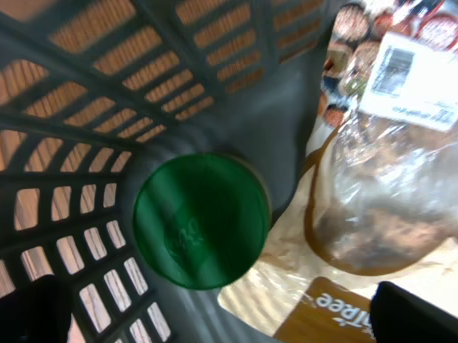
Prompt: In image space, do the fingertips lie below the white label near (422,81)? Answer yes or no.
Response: yes

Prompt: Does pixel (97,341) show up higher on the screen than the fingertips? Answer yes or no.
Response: no

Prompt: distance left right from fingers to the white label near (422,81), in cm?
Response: right: 10.6 cm

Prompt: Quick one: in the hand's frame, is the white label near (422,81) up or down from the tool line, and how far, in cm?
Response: up: 4.5 cm

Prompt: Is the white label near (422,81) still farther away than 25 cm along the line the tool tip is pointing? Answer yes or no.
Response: no

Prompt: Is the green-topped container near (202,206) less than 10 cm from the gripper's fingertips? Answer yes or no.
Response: yes

